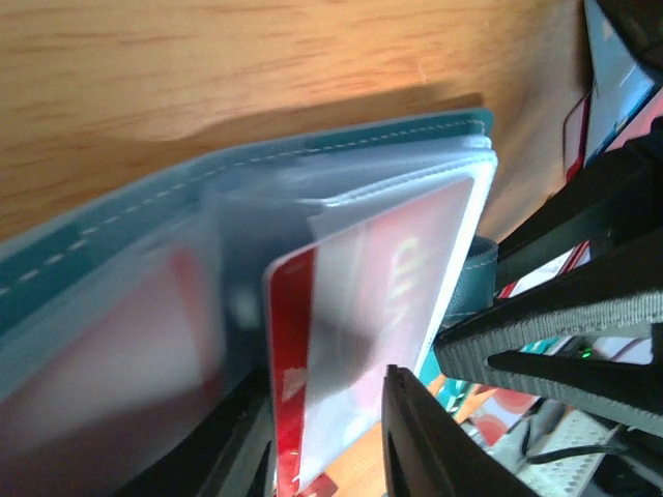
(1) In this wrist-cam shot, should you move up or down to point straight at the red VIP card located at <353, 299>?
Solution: Up
